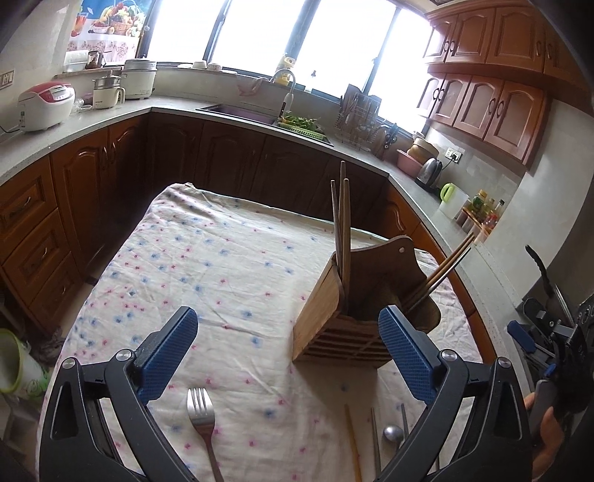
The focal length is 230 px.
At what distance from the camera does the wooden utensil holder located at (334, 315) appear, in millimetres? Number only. 202
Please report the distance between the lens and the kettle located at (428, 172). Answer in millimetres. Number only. 1211
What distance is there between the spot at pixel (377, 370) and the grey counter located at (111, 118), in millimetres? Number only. 1259
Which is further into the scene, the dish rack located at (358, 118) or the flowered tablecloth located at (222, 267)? dish rack
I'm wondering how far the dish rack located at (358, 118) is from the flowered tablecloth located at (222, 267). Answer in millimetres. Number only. 1432
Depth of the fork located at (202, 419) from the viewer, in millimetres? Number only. 172
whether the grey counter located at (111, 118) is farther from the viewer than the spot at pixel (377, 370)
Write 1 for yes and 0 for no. 1
